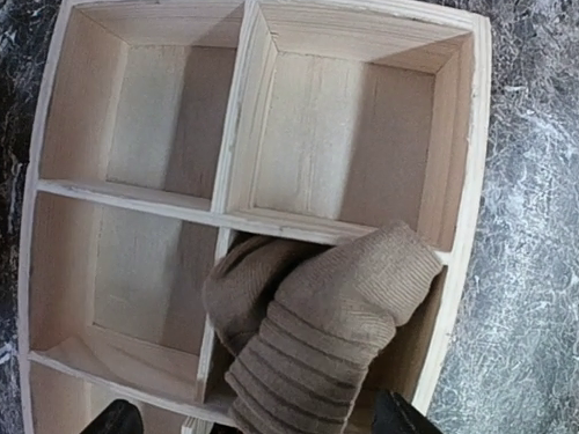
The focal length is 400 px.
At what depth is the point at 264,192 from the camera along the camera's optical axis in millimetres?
170

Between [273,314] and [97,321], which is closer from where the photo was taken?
[273,314]

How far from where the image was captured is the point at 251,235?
0.144 m

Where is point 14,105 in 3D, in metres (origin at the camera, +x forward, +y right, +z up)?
(0.186, -0.159, 0.065)

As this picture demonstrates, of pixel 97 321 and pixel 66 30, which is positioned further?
pixel 97 321

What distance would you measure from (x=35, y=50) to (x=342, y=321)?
8.58 inches

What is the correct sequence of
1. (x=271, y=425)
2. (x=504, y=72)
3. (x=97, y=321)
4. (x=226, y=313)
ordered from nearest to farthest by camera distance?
(x=271, y=425), (x=226, y=313), (x=504, y=72), (x=97, y=321)

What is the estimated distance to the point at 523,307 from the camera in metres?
0.163

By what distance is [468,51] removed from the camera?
0.374ft

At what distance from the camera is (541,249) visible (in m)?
0.161

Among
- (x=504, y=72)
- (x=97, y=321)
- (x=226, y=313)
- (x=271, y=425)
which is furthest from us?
(x=97, y=321)

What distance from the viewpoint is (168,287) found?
0.581ft

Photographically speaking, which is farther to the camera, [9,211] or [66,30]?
[9,211]

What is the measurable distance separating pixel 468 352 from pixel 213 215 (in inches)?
5.28

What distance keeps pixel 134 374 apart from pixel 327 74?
0.490ft

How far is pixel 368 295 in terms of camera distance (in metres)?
0.108

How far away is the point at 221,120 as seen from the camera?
171mm

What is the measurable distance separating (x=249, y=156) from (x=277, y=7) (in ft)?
0.181

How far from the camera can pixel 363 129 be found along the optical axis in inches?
6.50

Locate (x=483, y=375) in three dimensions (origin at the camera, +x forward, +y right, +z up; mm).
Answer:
(167, 95, -76)

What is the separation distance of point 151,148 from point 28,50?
0.111 m

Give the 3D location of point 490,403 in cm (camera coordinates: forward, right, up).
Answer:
(16.7, 10.2, -9.2)

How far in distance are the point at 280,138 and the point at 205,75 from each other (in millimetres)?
46
